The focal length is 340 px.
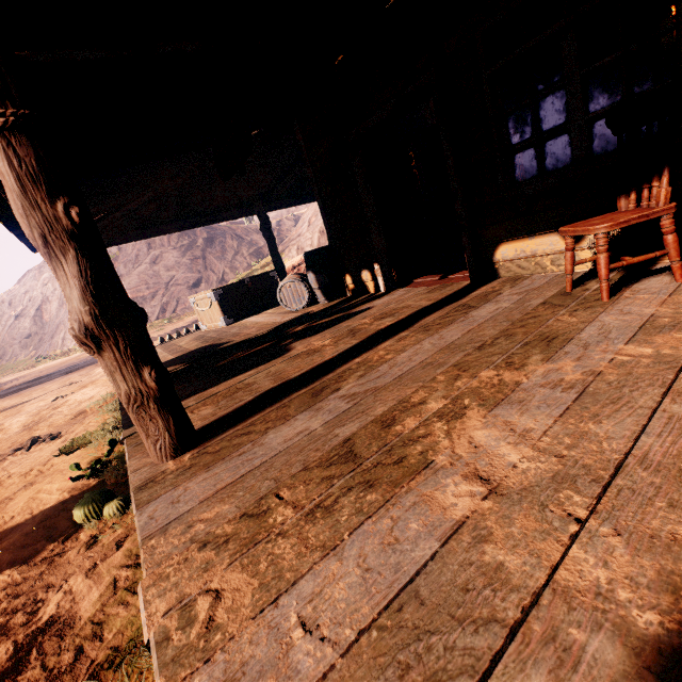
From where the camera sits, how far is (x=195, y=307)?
7.98m

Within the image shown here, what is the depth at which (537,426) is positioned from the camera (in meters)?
1.36

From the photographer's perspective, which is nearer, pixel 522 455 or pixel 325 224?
pixel 522 455

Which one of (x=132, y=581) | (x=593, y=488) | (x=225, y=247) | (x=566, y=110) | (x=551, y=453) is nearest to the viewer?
(x=593, y=488)

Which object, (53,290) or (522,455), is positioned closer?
(522,455)

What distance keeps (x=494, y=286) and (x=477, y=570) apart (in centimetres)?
328

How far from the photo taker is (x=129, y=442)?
2553mm

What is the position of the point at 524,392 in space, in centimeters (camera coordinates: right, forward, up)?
(87, 161, -24)

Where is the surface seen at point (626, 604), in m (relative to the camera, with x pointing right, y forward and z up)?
(0.61, 0.73, -0.56)

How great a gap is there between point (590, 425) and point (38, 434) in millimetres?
10049

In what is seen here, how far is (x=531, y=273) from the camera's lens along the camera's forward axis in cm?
366

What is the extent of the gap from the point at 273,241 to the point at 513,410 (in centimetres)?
876

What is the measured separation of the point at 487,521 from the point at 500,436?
1.41 ft

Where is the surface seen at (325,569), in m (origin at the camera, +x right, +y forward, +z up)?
(-0.05, 1.04, -0.69)

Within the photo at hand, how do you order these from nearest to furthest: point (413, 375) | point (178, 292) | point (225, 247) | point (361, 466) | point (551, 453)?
point (551, 453)
point (361, 466)
point (413, 375)
point (178, 292)
point (225, 247)

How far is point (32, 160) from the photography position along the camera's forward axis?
164cm

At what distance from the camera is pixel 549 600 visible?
78 cm

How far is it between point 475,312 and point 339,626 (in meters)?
2.65

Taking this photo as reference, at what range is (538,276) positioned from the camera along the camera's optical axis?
3.54 meters

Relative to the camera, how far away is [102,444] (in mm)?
5488

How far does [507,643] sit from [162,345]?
329 inches

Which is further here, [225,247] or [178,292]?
[225,247]

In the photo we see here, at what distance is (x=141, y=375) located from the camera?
1940mm
